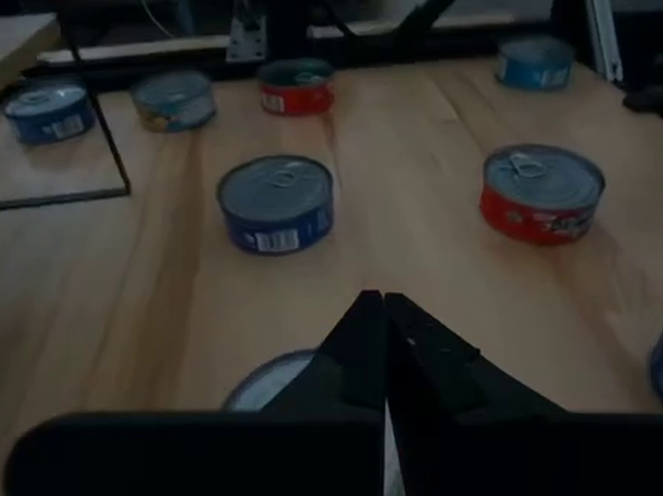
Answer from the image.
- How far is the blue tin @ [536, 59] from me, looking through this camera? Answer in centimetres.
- 52 cm
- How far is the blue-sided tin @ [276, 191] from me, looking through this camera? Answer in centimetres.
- 35 cm
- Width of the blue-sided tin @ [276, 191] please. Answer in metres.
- 0.08 m
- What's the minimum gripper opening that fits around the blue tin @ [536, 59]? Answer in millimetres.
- 77 mm
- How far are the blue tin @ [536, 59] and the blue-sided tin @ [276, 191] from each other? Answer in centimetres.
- 35 cm
